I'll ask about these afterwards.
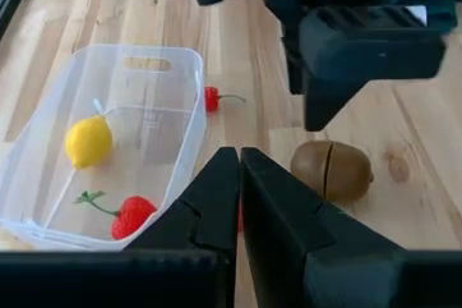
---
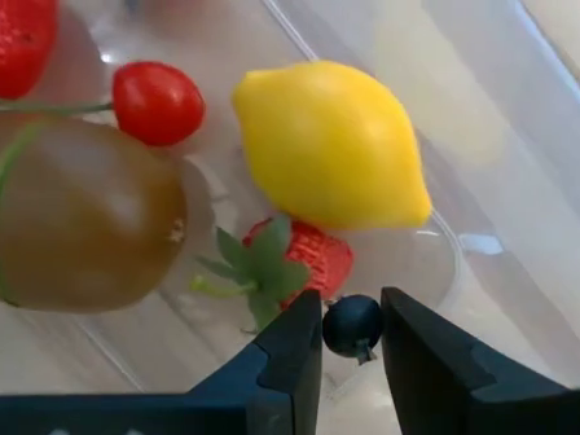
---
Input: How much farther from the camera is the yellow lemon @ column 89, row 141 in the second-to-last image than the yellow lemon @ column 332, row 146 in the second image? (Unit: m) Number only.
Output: 0.313
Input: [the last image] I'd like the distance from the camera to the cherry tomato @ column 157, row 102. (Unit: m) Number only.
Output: 0.116
